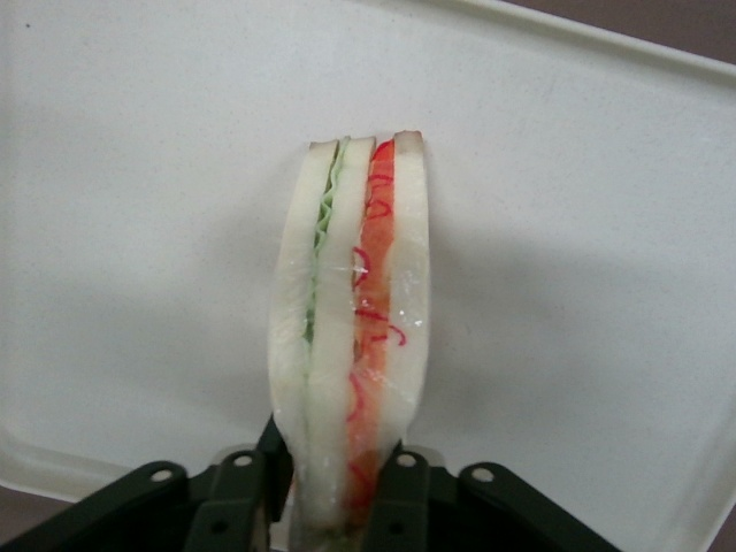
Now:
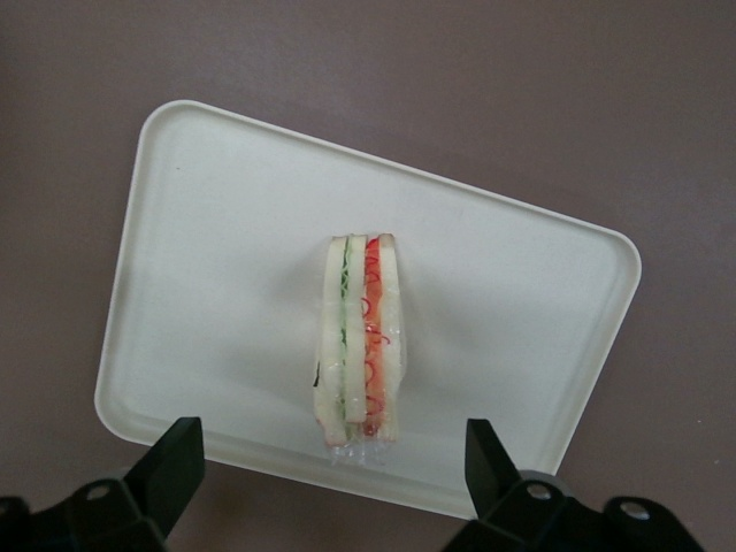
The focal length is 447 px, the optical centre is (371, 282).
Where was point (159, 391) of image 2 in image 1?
[57, 411]
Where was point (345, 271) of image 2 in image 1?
[327, 201]
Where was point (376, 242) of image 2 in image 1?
[390, 146]
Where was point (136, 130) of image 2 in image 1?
out of view
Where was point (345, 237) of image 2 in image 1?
[334, 142]
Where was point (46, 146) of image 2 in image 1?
out of view
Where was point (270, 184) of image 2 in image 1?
[195, 49]
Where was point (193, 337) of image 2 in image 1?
[97, 326]
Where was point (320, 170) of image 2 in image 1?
[282, 16]
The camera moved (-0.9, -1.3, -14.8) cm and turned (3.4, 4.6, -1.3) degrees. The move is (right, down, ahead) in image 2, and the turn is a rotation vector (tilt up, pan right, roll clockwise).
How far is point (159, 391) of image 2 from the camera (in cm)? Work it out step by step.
Same point in image 1: (57, 411)
Lens distortion: small
Without the rotation = (57, 411) rotated by (-3.4, -4.6, 1.3) degrees = (-10, 441)
Shift in x = -10 − 159 = -169 px
Pixels from centre = -10 − 371 = -381 px
Depth = (focal length × move right − pixels from centre × move ahead) ÷ shift = (447 × (-0.9) − (-381) × (-14.8)) ÷ (-169) = (-402.3 − 5638.8) ÷ (-169) = -6041.1 ÷ (-169) = 35.7 cm
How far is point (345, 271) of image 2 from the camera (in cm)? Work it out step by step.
Same point in image 1: (327, 201)
Lens distortion: small
Without the rotation = (327, 201) rotated by (-3.4, -4.6, 1.3) degrees = (293, 226)
Shift in x = 293 − 345 = -52 px
Pixels from centre = 293 − 371 = -78 px
Depth = (focal length × move right − pixels from centre × move ahead) ÷ shift = (447 × (-0.9) − (-78) × (-14.8)) ÷ (-52) = (-402.3 − 1154.4) ÷ (-52) = -1556.7 ÷ (-52) = 29.9 cm
